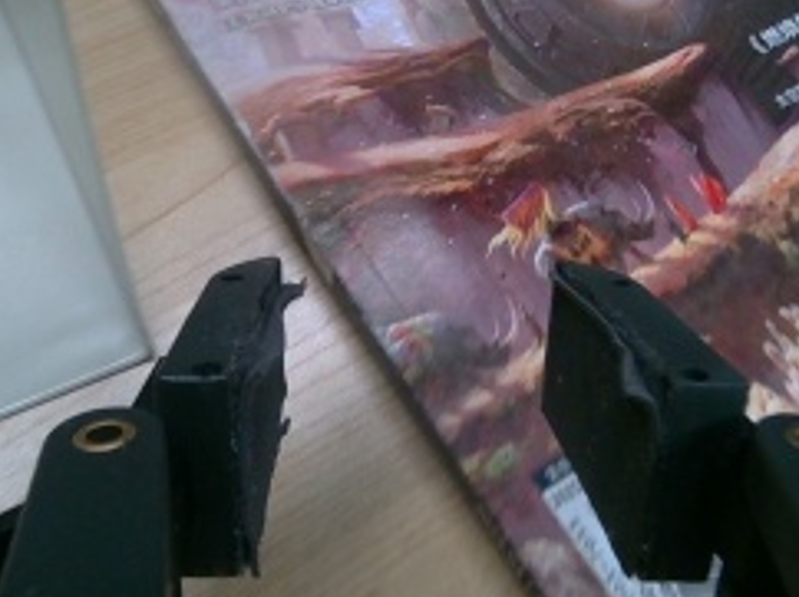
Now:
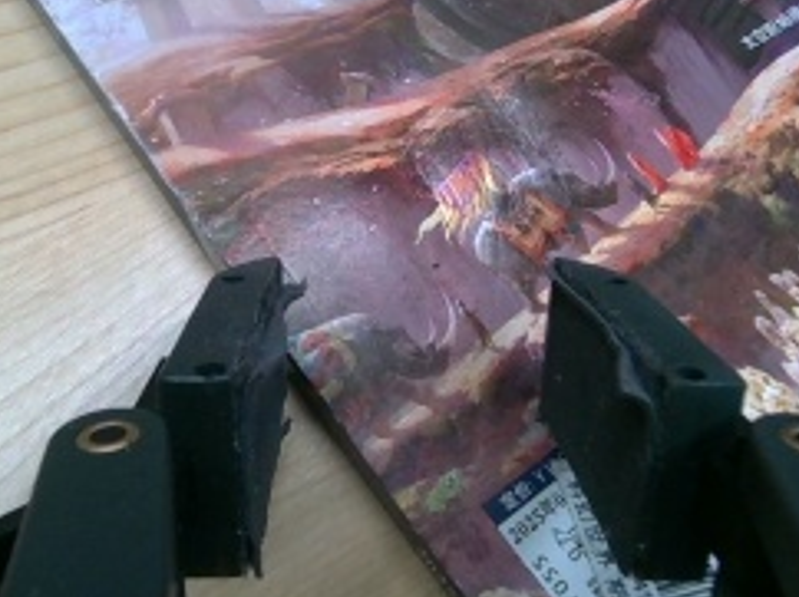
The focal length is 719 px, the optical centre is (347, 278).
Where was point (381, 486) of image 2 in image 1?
moved
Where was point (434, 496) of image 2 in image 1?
moved
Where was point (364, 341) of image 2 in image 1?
moved
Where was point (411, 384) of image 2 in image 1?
moved
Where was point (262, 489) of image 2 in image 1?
on the gripper
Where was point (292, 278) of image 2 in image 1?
moved
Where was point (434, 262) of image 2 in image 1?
moved
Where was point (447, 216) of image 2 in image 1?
moved
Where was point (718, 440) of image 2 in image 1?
on the gripper
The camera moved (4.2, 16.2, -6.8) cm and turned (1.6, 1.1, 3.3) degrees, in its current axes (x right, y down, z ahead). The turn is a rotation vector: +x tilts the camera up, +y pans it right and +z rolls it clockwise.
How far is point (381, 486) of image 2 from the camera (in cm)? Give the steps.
Match in image 1: it moved, so can't triangulate
Depth by eye ≈ 8.8 cm
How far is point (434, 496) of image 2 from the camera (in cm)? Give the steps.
Match in image 1: it moved, so can't triangulate
Depth by eye ≈ 8.8 cm
